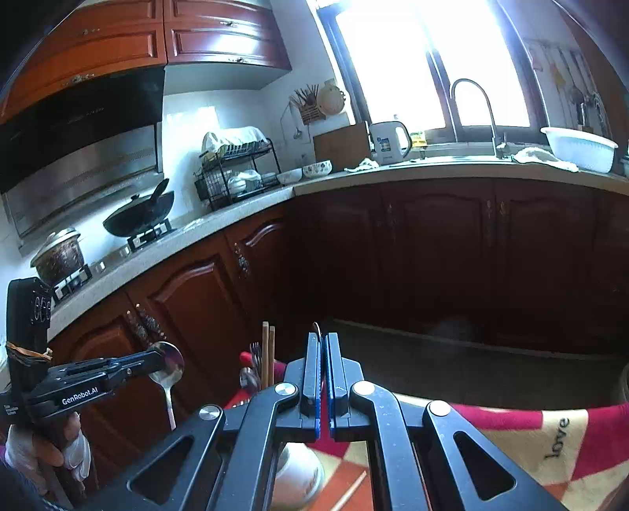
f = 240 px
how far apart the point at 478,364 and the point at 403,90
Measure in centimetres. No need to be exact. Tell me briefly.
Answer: Around 148 cm, point to point.
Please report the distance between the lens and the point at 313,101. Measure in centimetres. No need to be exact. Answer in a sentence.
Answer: The camera is 123 cm from the point at 313,101.
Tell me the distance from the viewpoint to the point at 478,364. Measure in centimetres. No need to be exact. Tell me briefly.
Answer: Close to 80 cm.
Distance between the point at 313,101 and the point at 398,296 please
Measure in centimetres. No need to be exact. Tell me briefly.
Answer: 127 cm
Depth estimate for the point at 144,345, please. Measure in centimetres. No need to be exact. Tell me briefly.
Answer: Somewhere near 58 cm.
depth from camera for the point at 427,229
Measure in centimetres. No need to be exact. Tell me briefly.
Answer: 78 cm or so.
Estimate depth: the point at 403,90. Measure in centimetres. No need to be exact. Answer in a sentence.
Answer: It's 103 cm away.
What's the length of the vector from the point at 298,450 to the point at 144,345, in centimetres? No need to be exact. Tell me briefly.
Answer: Estimated: 62 cm.
